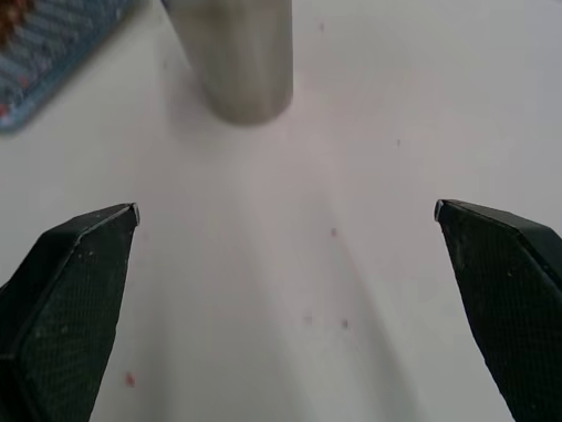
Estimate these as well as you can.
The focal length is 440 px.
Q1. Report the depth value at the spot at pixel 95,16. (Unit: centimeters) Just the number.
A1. 31.2

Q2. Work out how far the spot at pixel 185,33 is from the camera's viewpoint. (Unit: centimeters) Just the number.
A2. 19.5

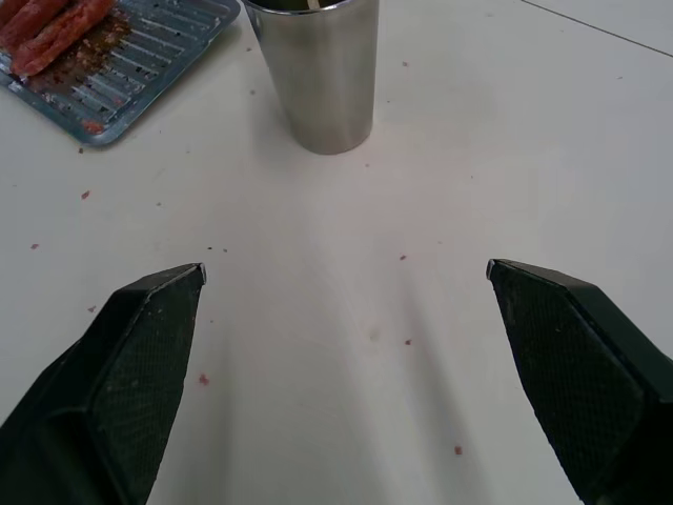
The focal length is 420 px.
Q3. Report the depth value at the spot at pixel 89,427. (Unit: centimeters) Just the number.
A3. 5.6

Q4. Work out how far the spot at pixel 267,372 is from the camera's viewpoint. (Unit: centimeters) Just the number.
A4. 18.5

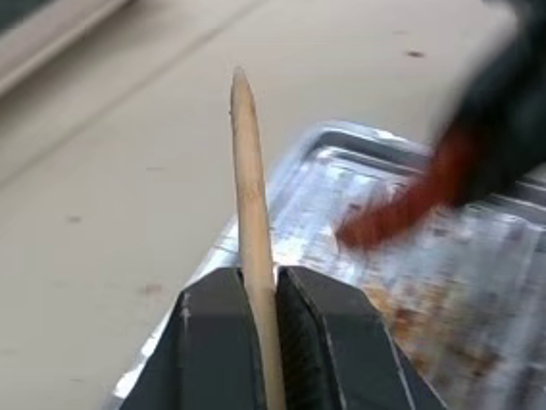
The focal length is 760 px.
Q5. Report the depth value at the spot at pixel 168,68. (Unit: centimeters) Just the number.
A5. 44.0

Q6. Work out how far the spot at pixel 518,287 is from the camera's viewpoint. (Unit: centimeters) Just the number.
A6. 29.8

